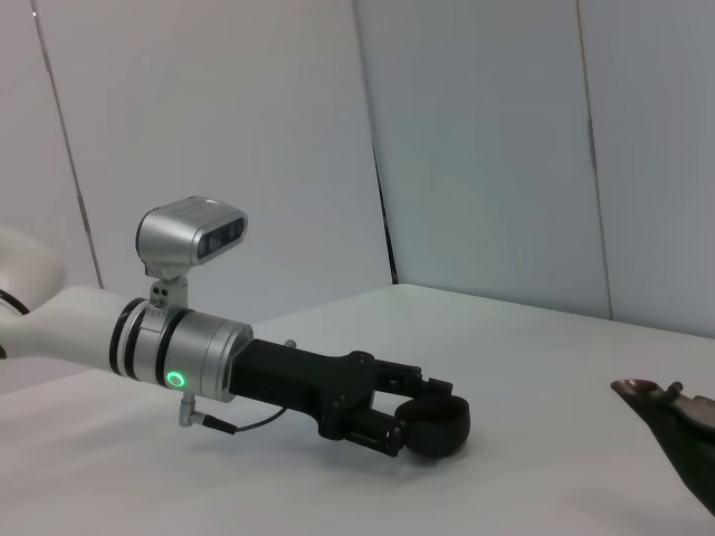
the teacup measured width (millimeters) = 46
